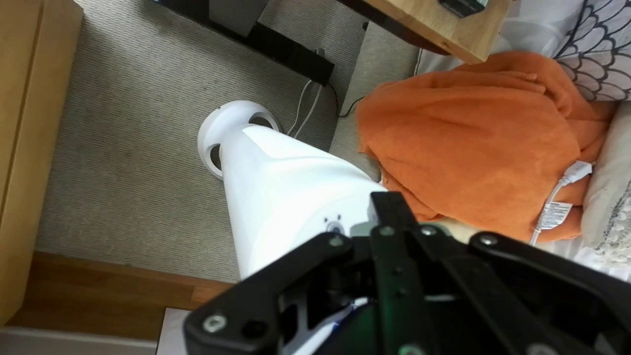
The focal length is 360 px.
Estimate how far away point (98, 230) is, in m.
1.046
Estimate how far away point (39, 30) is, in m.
0.714
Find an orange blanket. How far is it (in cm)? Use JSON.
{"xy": [476, 131], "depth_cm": 53.8}
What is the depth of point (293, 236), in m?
0.210
